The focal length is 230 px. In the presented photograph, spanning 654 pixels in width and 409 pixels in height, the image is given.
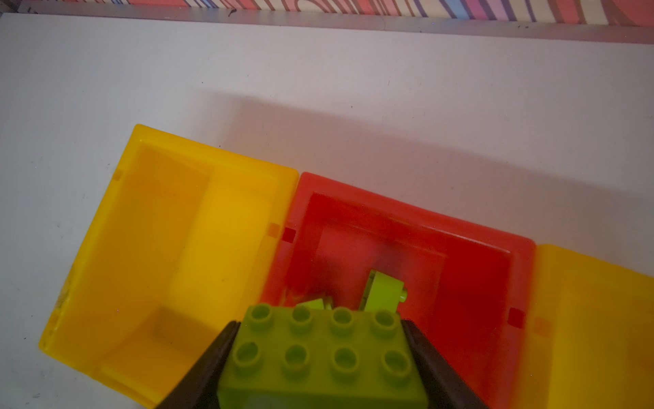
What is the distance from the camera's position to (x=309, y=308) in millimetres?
81

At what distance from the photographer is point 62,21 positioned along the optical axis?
0.310m

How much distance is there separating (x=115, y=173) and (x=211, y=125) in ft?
0.354

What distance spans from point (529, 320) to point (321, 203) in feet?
0.363

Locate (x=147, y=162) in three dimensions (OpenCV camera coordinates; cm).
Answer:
(-11.8, -2.7, 16.2)

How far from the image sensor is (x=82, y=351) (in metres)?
0.156

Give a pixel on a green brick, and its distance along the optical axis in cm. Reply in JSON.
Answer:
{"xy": [320, 368], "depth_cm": 6.8}

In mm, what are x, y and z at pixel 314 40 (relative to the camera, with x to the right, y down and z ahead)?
(0, -162, 243)

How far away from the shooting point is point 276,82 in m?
0.239

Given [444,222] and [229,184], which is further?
[229,184]

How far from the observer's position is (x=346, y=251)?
0.187 m

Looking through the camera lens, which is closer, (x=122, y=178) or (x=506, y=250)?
(x=506, y=250)

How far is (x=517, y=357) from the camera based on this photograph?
101 millimetres

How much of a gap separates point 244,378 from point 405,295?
0.121 metres

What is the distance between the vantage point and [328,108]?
8.82 inches

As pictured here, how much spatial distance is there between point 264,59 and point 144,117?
0.486 feet

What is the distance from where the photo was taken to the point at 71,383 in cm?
21.3
